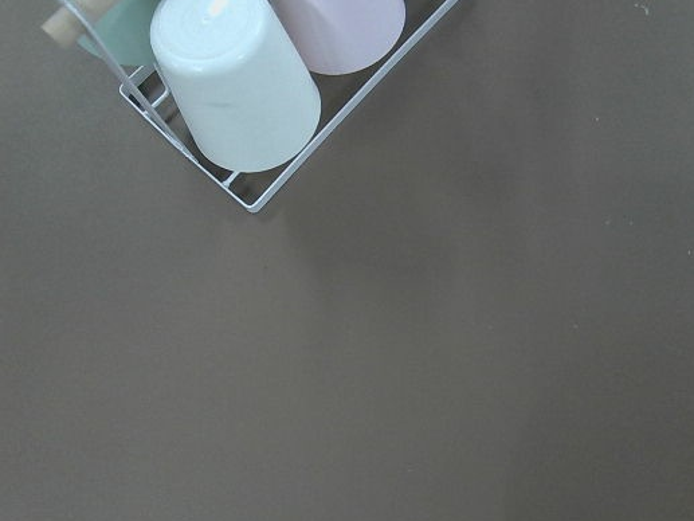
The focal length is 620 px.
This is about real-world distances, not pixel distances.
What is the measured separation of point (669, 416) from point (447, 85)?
26.3 centimetres

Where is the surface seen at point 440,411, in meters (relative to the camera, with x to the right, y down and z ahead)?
(0.060, 0.097, 0.402)

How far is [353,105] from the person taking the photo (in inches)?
17.32

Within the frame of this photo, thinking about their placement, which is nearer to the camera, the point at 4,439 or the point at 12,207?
the point at 4,439

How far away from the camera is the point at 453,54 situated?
44.6 centimetres

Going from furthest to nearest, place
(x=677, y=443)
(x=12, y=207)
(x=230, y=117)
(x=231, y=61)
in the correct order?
(x=12, y=207) > (x=677, y=443) > (x=230, y=117) > (x=231, y=61)

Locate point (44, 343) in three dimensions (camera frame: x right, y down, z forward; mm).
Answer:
(-204, 56, 420)

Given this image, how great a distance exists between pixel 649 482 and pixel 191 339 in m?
0.306

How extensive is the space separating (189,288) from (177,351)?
0.043 meters

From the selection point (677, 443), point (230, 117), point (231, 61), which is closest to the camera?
point (231, 61)

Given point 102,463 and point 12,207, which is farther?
point 12,207

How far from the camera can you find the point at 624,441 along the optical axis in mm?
394

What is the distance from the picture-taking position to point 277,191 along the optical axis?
0.433 metres

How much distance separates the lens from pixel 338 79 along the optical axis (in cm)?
44.4

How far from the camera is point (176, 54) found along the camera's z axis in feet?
0.913

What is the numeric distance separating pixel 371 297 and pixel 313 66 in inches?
6.00

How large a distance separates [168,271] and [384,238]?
0.149 meters

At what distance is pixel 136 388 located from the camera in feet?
1.352

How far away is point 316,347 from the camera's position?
412 millimetres

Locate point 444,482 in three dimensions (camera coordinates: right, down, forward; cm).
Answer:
(6.2, 14.0, 39.4)

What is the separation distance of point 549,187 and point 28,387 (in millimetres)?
375

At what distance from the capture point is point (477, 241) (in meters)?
0.421

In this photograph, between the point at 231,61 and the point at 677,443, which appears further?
the point at 677,443
